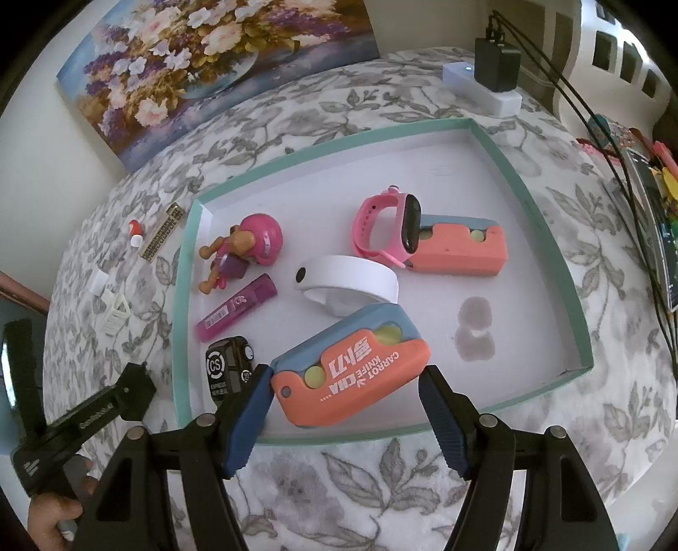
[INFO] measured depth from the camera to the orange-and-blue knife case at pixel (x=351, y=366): 108 mm
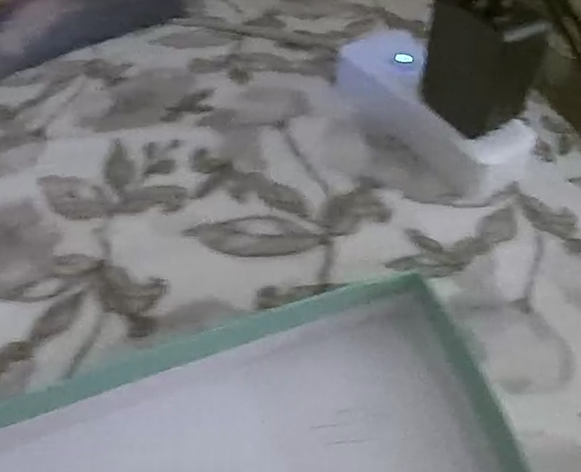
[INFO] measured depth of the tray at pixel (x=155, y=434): 196 mm
